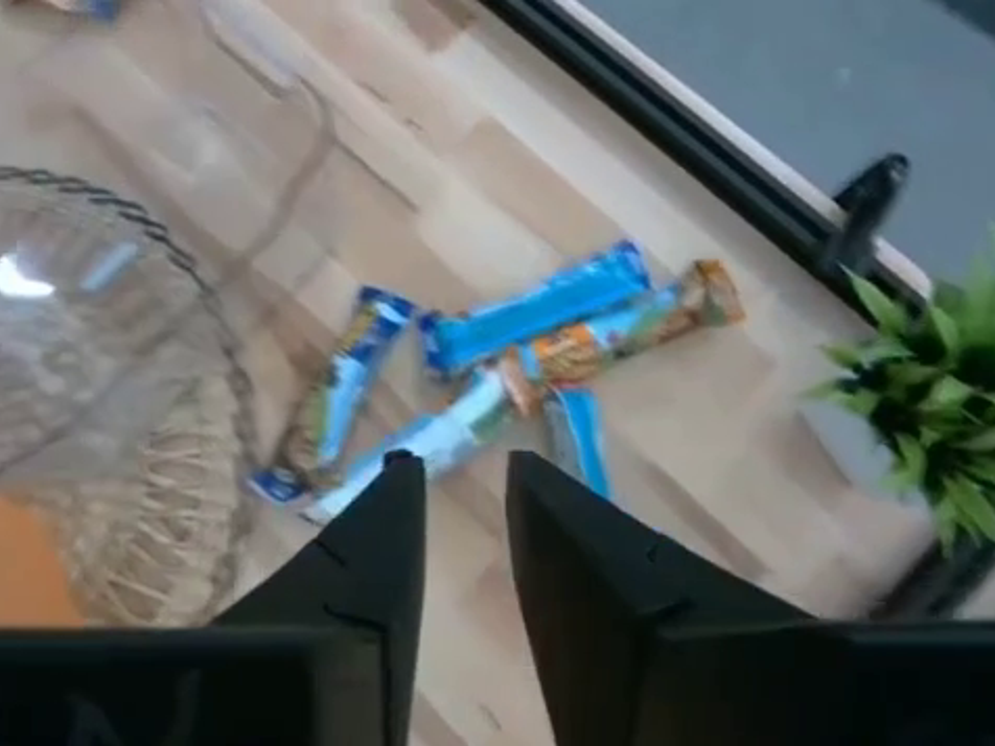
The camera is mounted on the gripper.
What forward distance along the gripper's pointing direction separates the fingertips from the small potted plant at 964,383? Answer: Measured along the approach axis, the fingertips are short of the small potted plant at 964,383 by 14.7cm.
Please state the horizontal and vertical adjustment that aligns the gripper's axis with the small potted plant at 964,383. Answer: In the tool frame, pointing the fingers straight at the small potted plant at 964,383 calls for a shift of 20.2cm right and 4.0cm down.
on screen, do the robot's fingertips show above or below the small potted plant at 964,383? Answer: The robot's fingertips appear below the small potted plant at 964,383 in the photo.
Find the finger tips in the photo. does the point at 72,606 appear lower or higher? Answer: The point at 72,606 is lower in the photo.
